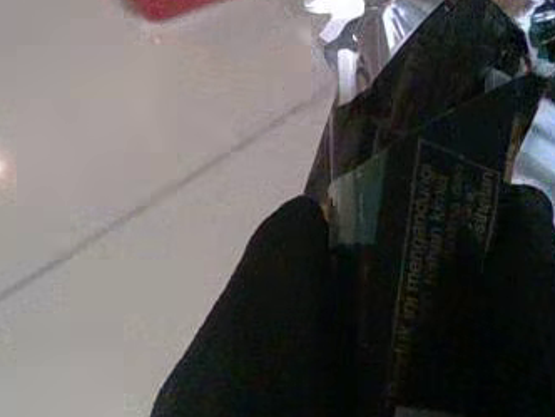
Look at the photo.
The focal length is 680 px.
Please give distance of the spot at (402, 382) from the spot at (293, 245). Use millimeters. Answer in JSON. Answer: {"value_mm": 19}
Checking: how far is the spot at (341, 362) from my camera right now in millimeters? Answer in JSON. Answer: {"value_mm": 76}
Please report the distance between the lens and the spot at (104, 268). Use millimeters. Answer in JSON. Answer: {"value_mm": 686}
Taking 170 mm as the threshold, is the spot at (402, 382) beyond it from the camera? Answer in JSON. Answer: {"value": false}
